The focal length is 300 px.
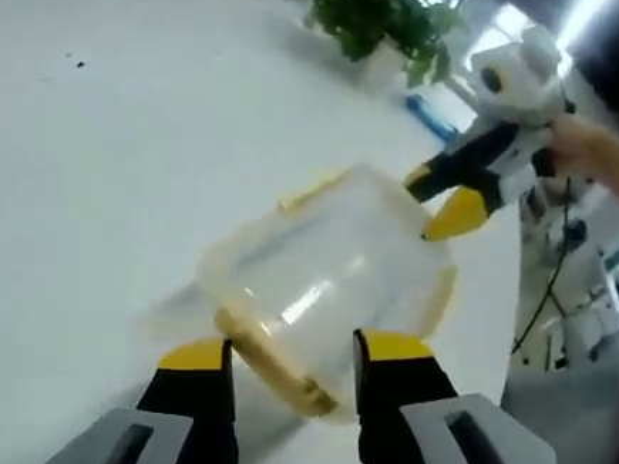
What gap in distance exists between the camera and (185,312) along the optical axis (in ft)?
0.571

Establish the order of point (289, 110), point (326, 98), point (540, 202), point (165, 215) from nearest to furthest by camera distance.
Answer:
point (165, 215)
point (289, 110)
point (326, 98)
point (540, 202)

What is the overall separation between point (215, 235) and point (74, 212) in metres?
0.108

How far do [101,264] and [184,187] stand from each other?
0.095 meters

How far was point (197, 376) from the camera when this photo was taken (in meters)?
0.082

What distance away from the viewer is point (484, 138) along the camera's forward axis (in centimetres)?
23.8

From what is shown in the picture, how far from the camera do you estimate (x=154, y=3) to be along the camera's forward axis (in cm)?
41.3

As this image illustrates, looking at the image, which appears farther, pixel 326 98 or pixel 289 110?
pixel 326 98

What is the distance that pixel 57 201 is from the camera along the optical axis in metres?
0.158

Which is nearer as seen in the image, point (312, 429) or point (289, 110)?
point (312, 429)

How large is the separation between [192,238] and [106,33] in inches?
14.06

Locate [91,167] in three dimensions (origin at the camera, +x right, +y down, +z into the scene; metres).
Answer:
(-0.170, -0.046, 0.188)

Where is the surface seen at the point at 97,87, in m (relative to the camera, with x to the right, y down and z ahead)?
(-0.221, -0.144, 0.231)

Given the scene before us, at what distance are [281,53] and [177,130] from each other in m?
0.357

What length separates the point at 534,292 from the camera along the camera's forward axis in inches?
96.59

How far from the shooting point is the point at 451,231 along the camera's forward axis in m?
0.198

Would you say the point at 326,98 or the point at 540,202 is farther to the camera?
the point at 540,202

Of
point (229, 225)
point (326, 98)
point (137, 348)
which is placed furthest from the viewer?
point (326, 98)

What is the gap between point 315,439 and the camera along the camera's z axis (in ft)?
0.536

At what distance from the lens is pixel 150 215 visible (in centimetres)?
19.7

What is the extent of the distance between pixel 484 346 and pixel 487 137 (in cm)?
23.7

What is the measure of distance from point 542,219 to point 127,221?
322.1cm

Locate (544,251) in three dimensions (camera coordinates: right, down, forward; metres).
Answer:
(3.290, 0.381, 3.309)
